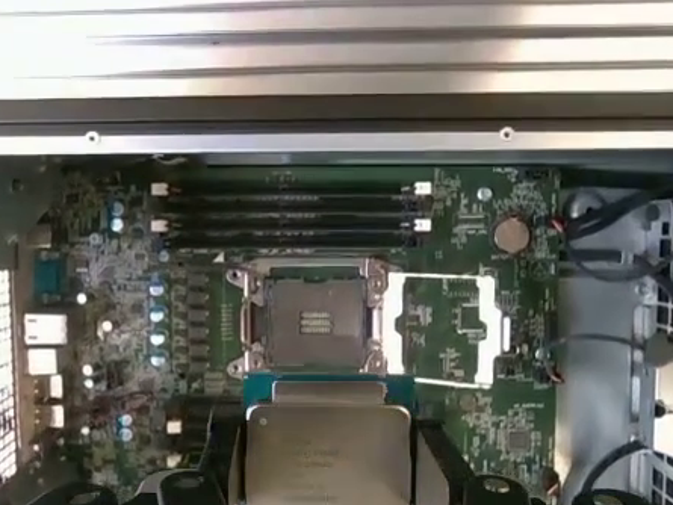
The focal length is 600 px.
<question>The cpu at 327,475 — depth? Use millimeters.</question>
<answer>155</answer>
<question>How far from the camera would you say the surface at 99,466 is? Use millimeters.</question>
<answer>346</answer>
<question>Which of the surface at 322,188 and the surface at 201,47 is at the greater distance from the camera?</question>
<answer>surface at 322,188</answer>
<question>How far back from the lens is the surface at 501,413? Use millimeters.</question>
<answer>365</answer>
<question>Estimate depth: the surface at 449,285. Use millimeters.</question>
<answer>357</answer>
<question>Range to the surface at 517,43? Use millimeters.</question>
<answer>201</answer>
